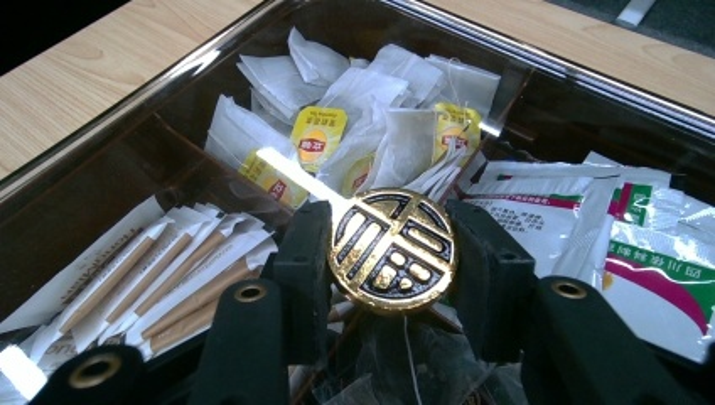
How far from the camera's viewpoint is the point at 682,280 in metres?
0.13

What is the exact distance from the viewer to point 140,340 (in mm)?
130

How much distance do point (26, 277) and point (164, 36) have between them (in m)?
0.21

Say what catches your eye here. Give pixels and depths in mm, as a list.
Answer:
- round black-and-gold disc [393,243]: 90 mm

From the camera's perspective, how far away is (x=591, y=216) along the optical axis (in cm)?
13.8

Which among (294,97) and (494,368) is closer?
(494,368)

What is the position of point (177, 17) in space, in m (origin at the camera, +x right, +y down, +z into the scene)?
(-0.143, -0.147, 0.290)

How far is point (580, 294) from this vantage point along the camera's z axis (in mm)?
66

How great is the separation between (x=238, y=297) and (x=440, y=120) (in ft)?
0.47

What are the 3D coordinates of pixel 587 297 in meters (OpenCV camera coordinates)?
(0.041, 0.017, 0.065)

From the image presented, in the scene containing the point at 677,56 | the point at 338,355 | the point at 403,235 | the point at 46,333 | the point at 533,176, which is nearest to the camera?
the point at 403,235

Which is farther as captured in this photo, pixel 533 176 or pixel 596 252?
pixel 533 176

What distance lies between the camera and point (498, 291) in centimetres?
7.1

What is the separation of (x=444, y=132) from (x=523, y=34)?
154 mm

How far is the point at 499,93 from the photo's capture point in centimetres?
18.2

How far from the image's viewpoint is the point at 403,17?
0.643 ft

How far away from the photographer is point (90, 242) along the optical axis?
158 mm

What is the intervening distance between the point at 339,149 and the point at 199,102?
0.249 ft
